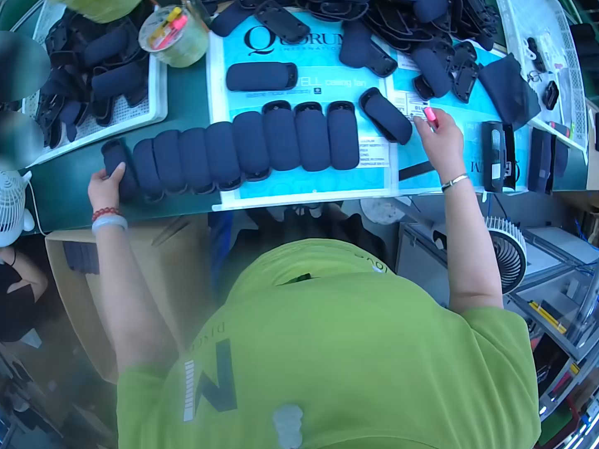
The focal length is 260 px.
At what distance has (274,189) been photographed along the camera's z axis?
0.46 m

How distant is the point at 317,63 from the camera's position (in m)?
0.39

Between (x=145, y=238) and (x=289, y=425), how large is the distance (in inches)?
17.10

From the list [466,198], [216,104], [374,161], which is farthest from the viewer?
[374,161]

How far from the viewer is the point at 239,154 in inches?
16.48

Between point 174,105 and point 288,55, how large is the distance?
0.23 meters

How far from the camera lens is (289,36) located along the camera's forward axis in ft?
1.19

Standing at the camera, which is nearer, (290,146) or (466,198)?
(466,198)

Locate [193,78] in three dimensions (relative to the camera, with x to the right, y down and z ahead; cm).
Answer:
(-19.3, -26.8, 37.9)

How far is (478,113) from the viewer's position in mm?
425

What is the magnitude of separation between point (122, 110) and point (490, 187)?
784 millimetres

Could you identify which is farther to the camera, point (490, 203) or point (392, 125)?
point (490, 203)

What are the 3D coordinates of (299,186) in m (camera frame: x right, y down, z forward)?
(-0.001, -0.069, 0.461)

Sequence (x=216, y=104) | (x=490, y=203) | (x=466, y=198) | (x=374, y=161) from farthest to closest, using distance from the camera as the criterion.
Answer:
(x=490, y=203)
(x=374, y=161)
(x=216, y=104)
(x=466, y=198)

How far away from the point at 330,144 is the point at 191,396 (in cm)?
41.0

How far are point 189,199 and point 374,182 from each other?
35.2 cm

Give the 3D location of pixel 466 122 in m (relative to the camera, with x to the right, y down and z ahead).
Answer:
(0.374, -0.228, 0.443)

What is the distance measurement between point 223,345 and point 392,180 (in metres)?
0.41

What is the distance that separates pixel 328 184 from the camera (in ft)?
1.52

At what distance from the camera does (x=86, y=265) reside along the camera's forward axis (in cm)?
50.0

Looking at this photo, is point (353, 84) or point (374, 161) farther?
point (374, 161)

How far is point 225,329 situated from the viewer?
204 millimetres

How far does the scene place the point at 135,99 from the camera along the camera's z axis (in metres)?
0.34
